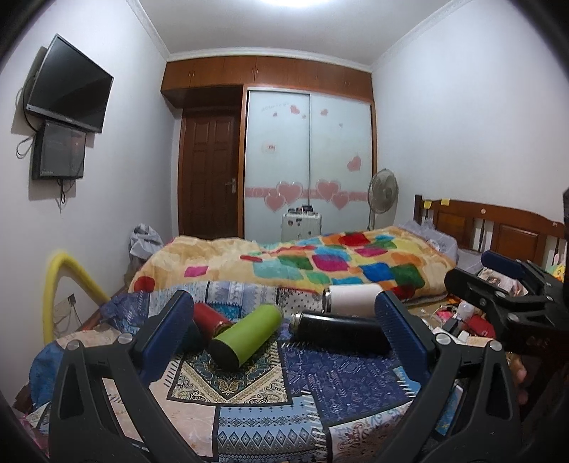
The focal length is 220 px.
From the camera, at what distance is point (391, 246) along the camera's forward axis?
1.118 meters

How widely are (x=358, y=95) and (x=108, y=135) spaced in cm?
263.1

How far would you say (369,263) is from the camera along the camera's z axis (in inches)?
38.36

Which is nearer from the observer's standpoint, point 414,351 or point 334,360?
point 414,351

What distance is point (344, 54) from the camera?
191.6 cm

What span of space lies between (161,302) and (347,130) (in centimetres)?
242.3

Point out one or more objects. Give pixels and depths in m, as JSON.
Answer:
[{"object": "black cup", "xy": [337, 329], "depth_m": 0.364}, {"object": "patchwork quilt", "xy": [337, 264], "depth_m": 0.958}, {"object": "green cup", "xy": [245, 333], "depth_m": 0.338}, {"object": "white cup", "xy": [350, 302], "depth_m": 0.442}, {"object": "patterned bedspread", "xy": [313, 399], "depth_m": 0.245}, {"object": "red cup", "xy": [209, 317], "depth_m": 0.385}]

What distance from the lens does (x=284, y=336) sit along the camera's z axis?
1.365ft

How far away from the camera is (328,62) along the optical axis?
2.066 m

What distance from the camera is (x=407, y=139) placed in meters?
1.739

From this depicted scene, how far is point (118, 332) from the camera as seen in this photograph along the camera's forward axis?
0.432m

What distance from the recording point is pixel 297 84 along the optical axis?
6.827 feet

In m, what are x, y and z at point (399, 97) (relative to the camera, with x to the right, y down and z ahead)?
(1.166, -1.350, 1.718)

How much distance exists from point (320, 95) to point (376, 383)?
261.3 centimetres

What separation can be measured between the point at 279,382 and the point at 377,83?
9.571 feet

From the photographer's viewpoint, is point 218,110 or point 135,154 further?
point 218,110

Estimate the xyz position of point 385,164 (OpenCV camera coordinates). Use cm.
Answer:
(110.8, -72.1, 216.4)

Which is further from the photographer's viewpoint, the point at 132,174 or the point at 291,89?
the point at 291,89
